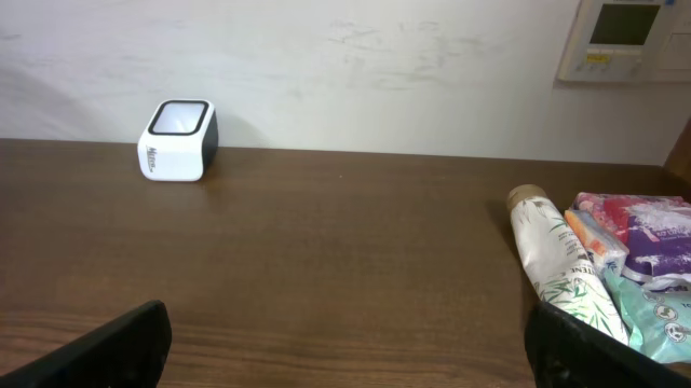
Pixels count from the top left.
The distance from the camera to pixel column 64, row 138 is 64.0 cm.
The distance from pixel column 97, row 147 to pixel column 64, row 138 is 9.1 cm.
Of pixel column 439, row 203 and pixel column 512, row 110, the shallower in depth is pixel column 439, row 203.
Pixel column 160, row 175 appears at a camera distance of 50.8 cm.
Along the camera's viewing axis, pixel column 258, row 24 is 54.7 cm out.
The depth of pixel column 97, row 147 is 60.9 cm.
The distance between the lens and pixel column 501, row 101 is 57.5 cm.
